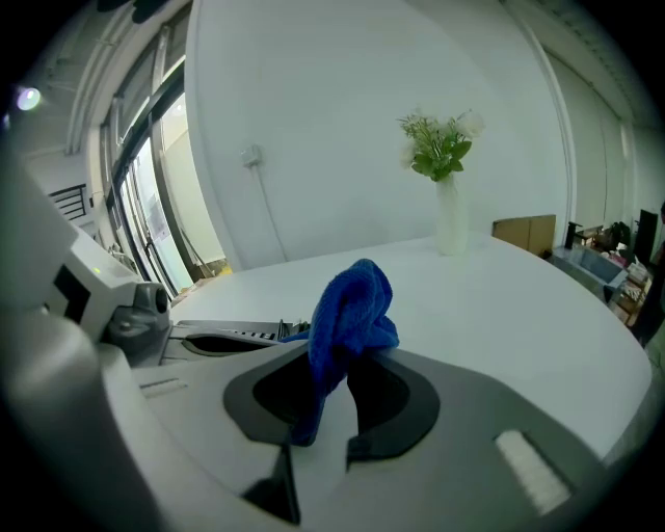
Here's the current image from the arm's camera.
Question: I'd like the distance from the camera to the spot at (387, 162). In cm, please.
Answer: Approximately 53.7 cm.

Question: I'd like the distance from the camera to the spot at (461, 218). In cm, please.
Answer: Approximately 27.5 cm.

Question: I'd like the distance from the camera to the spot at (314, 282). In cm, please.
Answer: Approximately 39.7 cm.

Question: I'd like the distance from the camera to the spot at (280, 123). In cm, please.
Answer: Approximately 51.8 cm.

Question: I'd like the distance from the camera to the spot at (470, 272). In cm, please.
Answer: Approximately 24.9 cm.

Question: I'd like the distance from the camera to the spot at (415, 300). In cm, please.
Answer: Approximately 23.6 cm.

